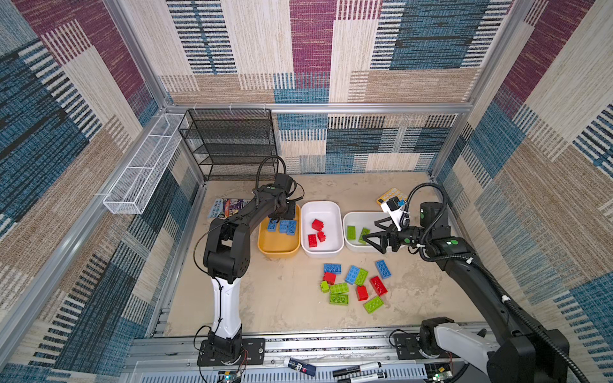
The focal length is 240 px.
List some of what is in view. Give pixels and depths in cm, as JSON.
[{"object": "red lego brick flat", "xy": [313, 238], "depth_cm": 97.9}, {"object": "green lego plate", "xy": [374, 304], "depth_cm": 83.0}]
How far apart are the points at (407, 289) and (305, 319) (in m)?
0.379
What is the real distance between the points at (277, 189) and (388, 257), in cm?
52.4
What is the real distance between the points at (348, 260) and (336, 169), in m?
0.506
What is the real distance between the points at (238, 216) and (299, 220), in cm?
41.1
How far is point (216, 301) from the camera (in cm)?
59.5
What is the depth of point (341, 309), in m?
0.823
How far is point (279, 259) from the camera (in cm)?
94.4
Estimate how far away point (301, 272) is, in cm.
91.1
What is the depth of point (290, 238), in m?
0.970
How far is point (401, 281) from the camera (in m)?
0.890
